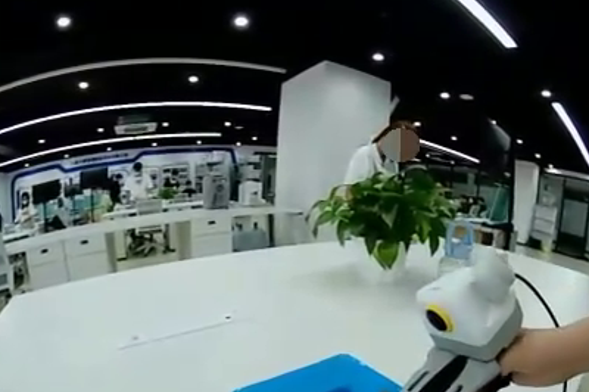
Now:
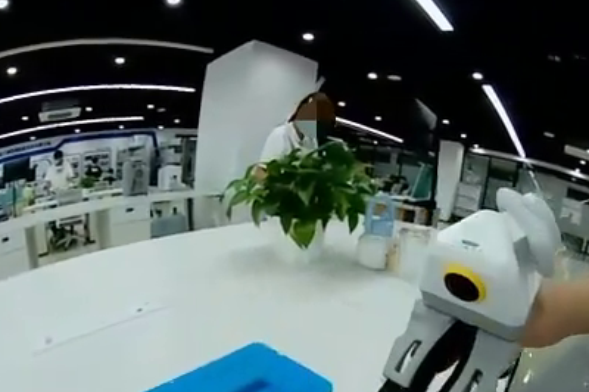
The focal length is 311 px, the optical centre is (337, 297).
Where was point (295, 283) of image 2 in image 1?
[377, 301]
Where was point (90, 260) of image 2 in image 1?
[172, 268]
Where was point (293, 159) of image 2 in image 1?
[376, 182]
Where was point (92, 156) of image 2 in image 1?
[170, 169]
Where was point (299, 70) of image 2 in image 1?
[373, 90]
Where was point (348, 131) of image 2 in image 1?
[425, 152]
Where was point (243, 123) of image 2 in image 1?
[322, 142]
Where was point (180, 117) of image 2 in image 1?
[258, 134]
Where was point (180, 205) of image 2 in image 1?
[260, 220]
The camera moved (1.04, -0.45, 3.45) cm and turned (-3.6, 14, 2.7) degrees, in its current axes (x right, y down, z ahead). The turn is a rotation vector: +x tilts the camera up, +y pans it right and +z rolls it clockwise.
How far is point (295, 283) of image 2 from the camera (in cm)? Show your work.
Same point in image 1: (377, 301)
Lens distortion: small
Corrected for the turn = (377, 301) rotated by (3.6, -14, -2.7) degrees = (300, 281)
Shift in x = 300 - 295 = 5 px, too small to triangulate
Depth by eye ≈ 70.2 cm
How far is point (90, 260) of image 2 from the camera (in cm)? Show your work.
Same point in image 1: (172, 268)
Lens distortion: too large to triangulate
Depth by eye ≈ 73.9 cm
